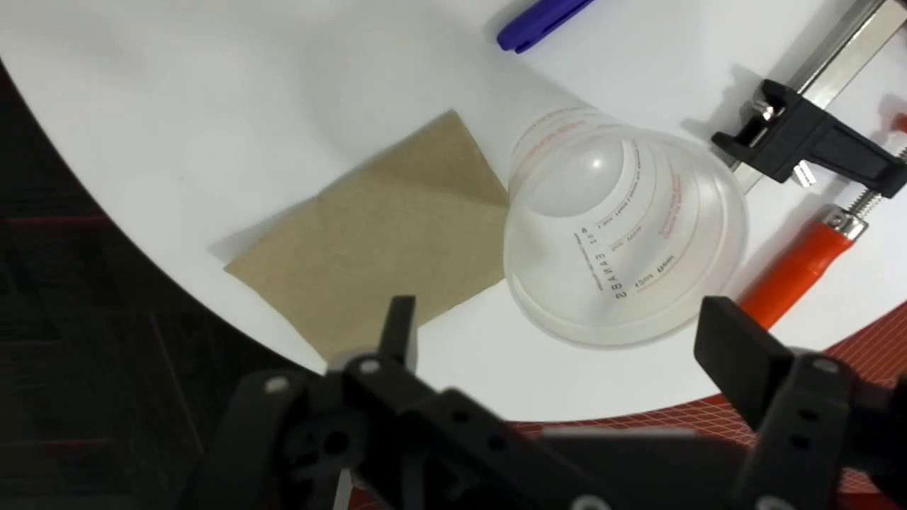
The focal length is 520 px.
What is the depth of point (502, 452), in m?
0.08
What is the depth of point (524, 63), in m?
0.28
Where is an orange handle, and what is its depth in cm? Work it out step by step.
Location: (795, 273)
Endpoints: (781, 258), (810, 287)
Span in pixels = sqrt((810 - 781)**2 + (287 - 258)**2) = 41 px
Real span ~ 2.4 cm
Distance = focal length * real span / span in pixels = 520 * 2.4 / 41 = 30.4 cm
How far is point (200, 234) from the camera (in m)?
0.32
